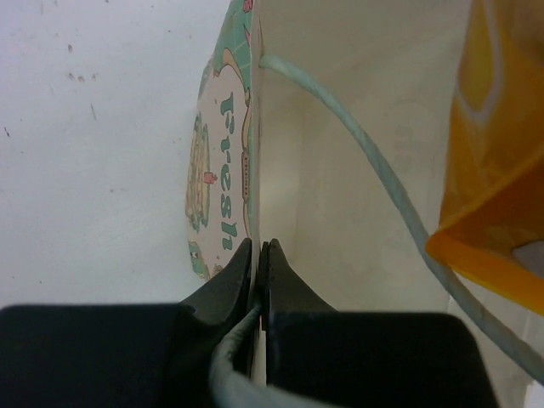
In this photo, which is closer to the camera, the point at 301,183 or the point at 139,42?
the point at 301,183

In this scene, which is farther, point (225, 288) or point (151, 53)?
point (151, 53)

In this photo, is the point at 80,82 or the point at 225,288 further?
the point at 80,82

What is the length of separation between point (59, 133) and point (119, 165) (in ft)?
0.243

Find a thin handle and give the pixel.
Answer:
(375,161)

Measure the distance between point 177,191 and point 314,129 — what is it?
17.0 centimetres

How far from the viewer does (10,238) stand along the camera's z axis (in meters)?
0.350

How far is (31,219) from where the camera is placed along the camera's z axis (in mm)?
355

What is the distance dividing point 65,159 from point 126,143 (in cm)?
6.7

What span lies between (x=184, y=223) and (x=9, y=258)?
7.31 inches

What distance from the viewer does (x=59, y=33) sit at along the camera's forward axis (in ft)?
1.221

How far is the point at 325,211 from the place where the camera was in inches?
13.66

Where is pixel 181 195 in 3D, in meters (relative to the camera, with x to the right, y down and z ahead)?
(-0.111, -0.012, 0.382)

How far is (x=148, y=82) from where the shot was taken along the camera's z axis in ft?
1.259

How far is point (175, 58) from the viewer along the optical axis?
0.390 meters

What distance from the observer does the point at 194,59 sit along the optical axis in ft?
1.291

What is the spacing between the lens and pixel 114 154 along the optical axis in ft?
1.222

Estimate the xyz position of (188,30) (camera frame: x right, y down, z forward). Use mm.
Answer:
(-107, -212, 395)
